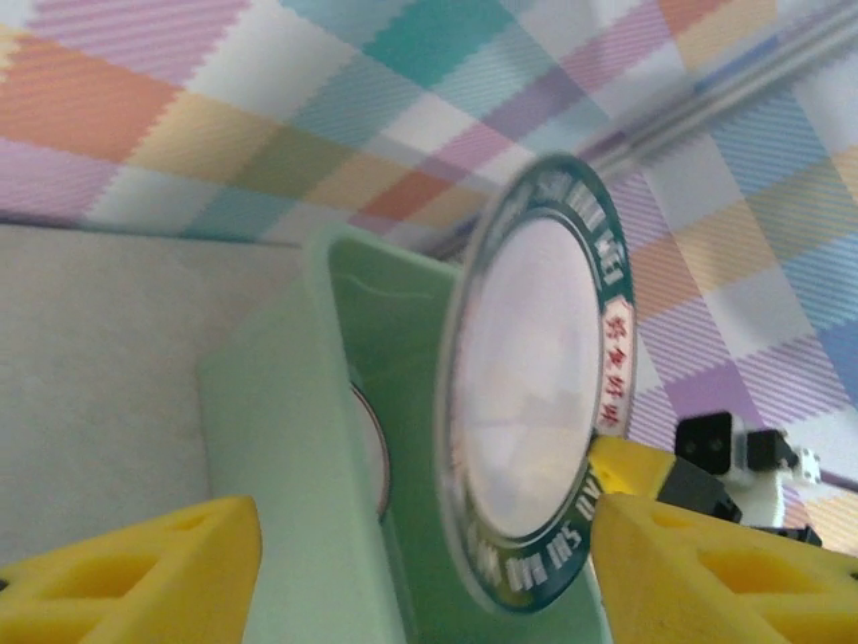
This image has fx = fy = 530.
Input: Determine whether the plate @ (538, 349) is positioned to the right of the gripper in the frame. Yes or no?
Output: Yes.
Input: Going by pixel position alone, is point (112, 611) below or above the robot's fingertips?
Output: Below.
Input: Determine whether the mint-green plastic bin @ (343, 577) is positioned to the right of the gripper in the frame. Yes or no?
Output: No.
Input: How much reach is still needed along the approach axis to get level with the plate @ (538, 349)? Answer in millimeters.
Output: About 139 millimeters.
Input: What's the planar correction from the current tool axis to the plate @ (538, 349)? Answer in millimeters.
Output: Right 52 millimeters; down 42 millimeters.
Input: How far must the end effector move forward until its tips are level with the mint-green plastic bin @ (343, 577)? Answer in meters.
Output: About 0.135 meters.
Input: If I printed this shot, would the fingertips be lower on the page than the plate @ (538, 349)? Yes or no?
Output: Yes.
